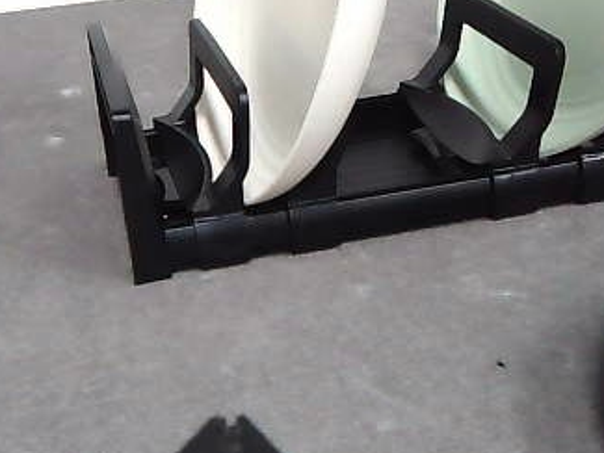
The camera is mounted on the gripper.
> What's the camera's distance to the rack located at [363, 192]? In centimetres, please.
38.5
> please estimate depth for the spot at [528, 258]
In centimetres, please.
37.5
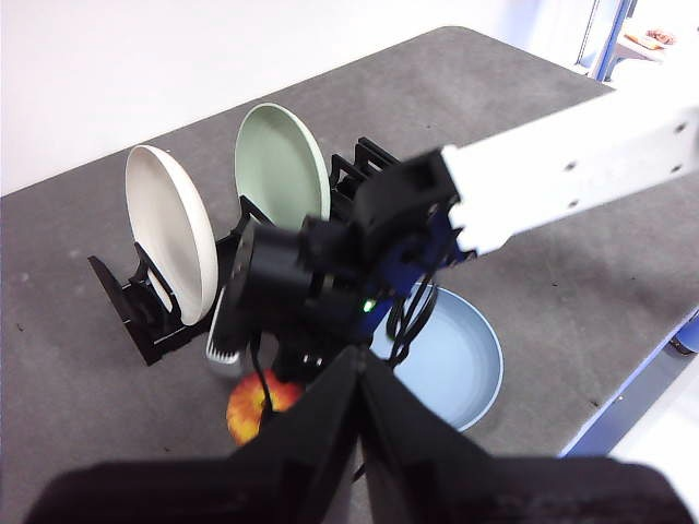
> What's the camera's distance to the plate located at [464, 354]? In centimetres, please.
55.5
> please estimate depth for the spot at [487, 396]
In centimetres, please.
50.8
